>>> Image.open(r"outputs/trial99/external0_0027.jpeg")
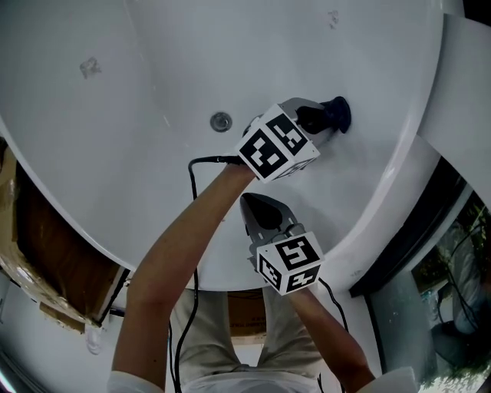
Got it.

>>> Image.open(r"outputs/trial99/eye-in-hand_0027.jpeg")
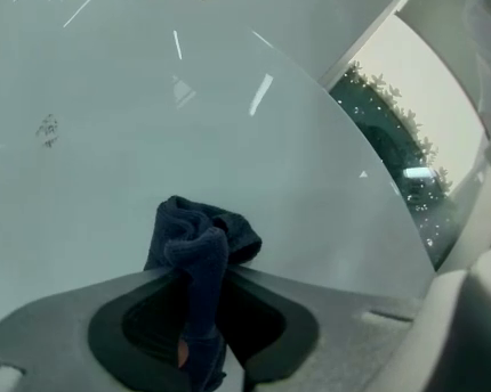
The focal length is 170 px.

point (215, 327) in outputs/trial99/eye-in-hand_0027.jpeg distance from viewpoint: 7.8 centimetres.
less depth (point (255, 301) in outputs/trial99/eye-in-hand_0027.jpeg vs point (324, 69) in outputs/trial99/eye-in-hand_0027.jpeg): Point (255, 301) in outputs/trial99/eye-in-hand_0027.jpeg.
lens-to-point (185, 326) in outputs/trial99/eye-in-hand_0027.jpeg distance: 7.4 centimetres.
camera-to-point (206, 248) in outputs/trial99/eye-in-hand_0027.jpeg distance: 6.6 centimetres.
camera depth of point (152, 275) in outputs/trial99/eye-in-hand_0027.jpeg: 5.9 centimetres.
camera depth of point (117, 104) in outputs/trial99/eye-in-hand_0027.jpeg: 11.4 centimetres.
